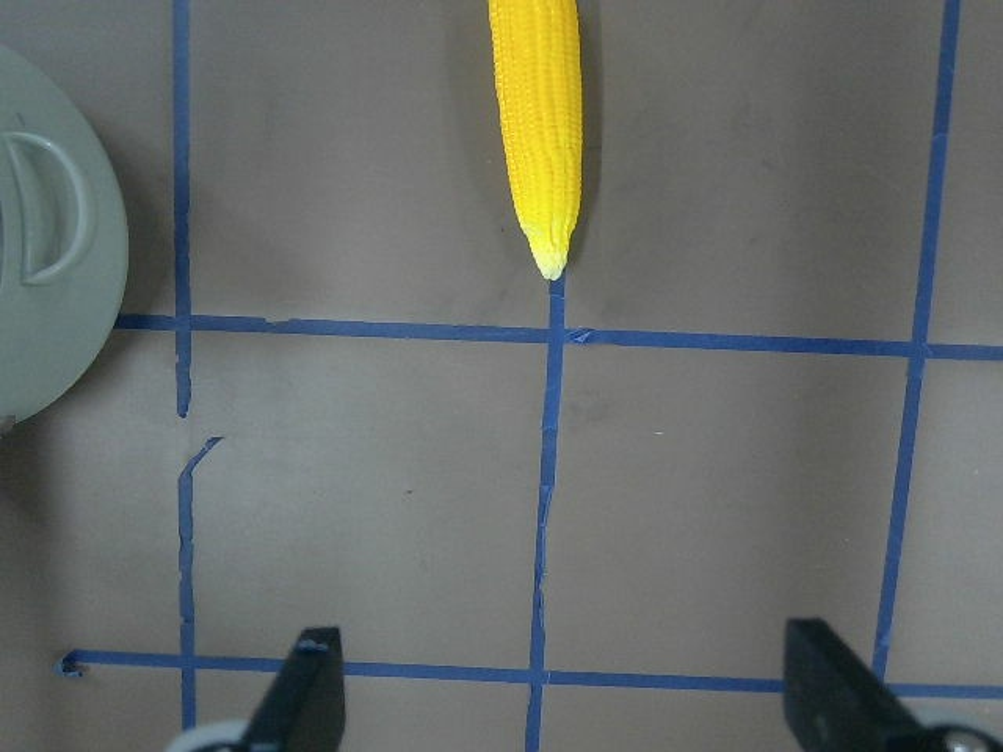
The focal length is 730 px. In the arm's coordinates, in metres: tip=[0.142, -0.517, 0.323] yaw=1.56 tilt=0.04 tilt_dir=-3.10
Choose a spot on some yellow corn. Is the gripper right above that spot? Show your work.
Yellow corn: at (535, 32)
Where the gripper would land: (528, 433)
Gap right in the picture ≈ 0.008 m
Gap up in the picture ≈ 0.234 m
Picture right, in the arm's axes = (cos(yaw), sin(yaw)) = (cos(1.56), sin(1.56)) = (0.011, 1.000)
Picture up, in the arm's axes = (-sin(yaw), cos(yaw)) = (-1.000, 0.011)
Move = gap right · picture right + gap up · picture up = 0.008 · (0.011, 1.000) + 0.234 · (-1.000, 0.011) = (-0.234, 0.011) m
New position = tip + move = (0.142, -0.517) + (-0.234, 0.011) = (-0.092, -0.506) m
Length of the move = √((-0.234)² + 0.011²) = 0.234 m
Lined up (within 0.02 m)? 0.234 ≥ 0.02, so no
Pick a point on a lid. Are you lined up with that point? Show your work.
Lid: at (65, 238)
Where the gripper would land: (528, 433)
Gap right in the picture ≈ -0.233 m
Gap up in the picture ≈ 0.120 m
Picture right, in the arm's axes = (cos(yaw), sin(yaw)) = (cos(1.56), sin(1.56)) = (0.011, 1.000)
Picture up, in the arm's axes = (-sin(yaw), cos(yaw)) = (-1.000, 0.011)
Move = gap right · picture right + gap up · picture up = -0.233 · (0.011, 1.000) + 0.120 · (-1.000, 0.011) = (-0.123, -0.232) m
New position = tip + move = (0.142, -0.517) + (-0.123, -0.232) = (0.019, -0.749) m
Length of the move = √((-0.123)² + (-0.232)²) = 0.263 m
Lined up (within 0.02 m)? 0.263 ≥ 0.02, so no
